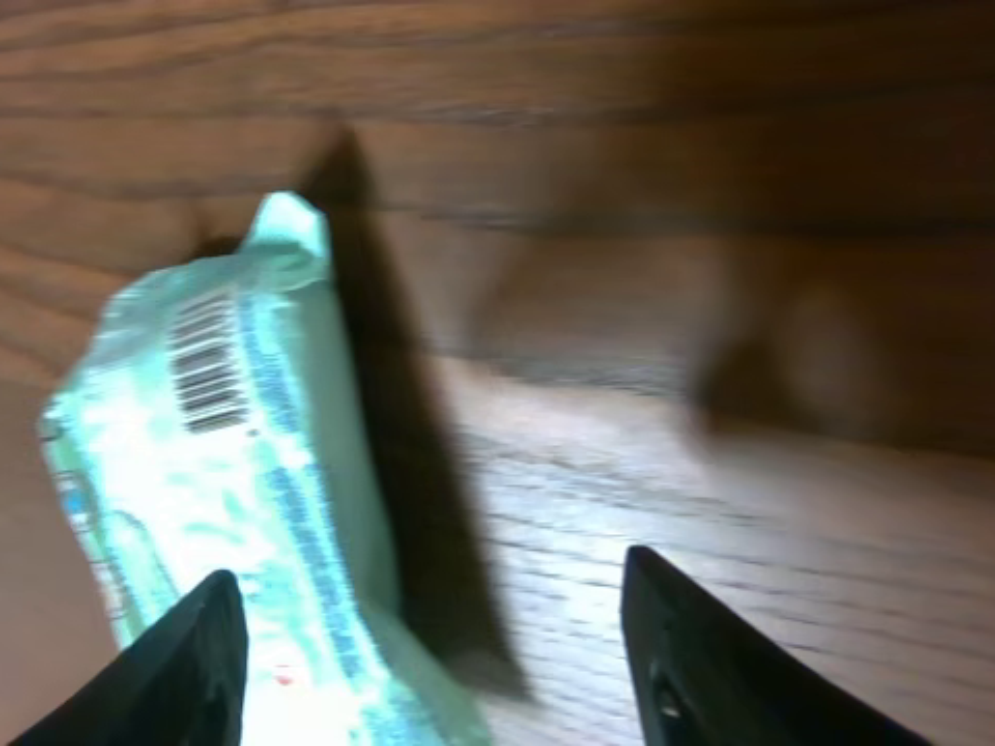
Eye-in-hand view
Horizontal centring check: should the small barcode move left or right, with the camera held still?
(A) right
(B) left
(A)
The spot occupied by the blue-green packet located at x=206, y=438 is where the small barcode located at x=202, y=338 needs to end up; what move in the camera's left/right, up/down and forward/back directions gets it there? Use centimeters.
Right: 0.0 centimetres, down: 1.6 centimetres, forward: 0.1 centimetres.
